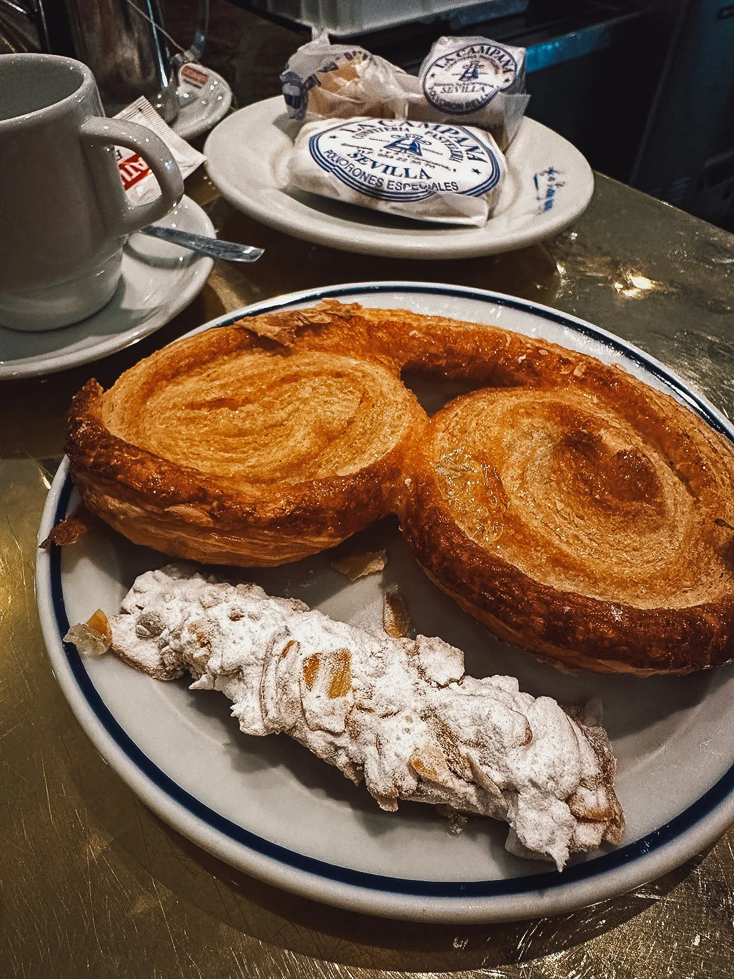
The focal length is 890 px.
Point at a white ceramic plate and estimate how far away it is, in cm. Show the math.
Location: (371, 232)
Edges: (210, 174), (585, 208)
Size in pixels = sqrt((585 - 210)^2 + (208 - 174)^2) = 377 px
True size: about 16.9 cm
Depth = focal length * true size / size in pixels = 890 * 16.9 / 377 = 39.9 cm
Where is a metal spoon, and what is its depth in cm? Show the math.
Location: (205, 244)
Edges: (140, 229), (259, 257)
Size in pixels = sqrt((259 - 140)^2 + (257 - 229)^2) = 122 px
True size: about 4.9 cm
Depth = focal length * true size / size in pixels = 890 * 4.9 / 122 = 35.7 cm
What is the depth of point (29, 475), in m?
0.309
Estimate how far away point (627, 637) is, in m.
0.244
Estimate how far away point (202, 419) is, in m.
0.294
